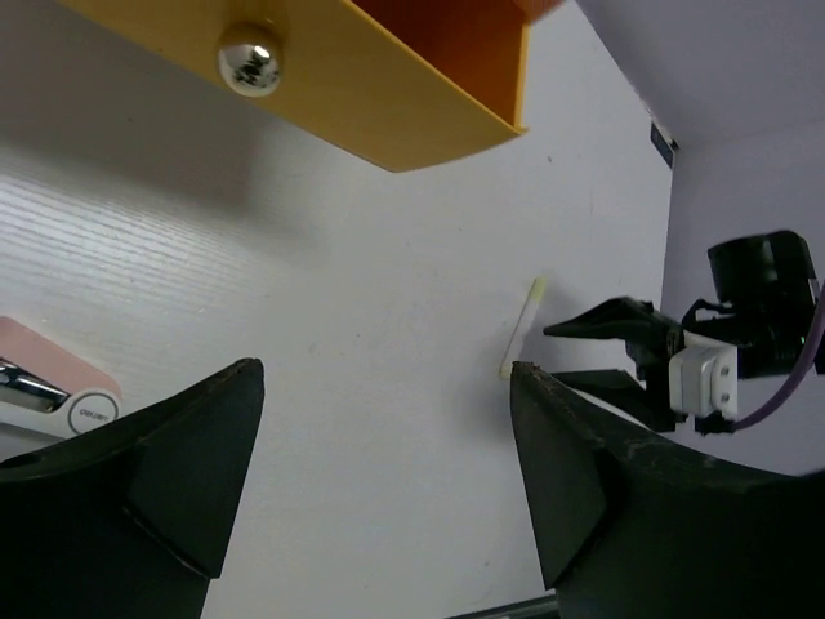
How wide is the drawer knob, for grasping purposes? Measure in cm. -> ~2.0 centimeters.
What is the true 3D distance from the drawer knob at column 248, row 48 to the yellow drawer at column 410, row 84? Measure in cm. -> ~5.7 centimeters.
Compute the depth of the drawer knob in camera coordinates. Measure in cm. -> ~16.2 centimeters.
